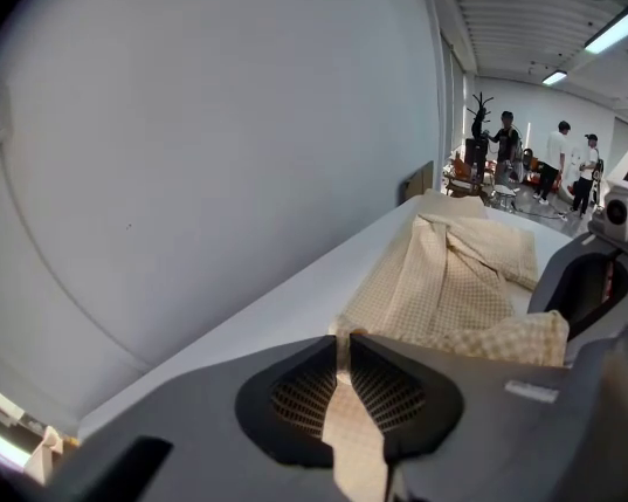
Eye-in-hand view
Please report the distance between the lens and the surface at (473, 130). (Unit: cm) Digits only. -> 155.1
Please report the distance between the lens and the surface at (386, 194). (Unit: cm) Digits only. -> 68.7
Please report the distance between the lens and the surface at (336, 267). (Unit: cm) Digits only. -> 34.5
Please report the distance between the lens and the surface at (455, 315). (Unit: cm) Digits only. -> 18.6
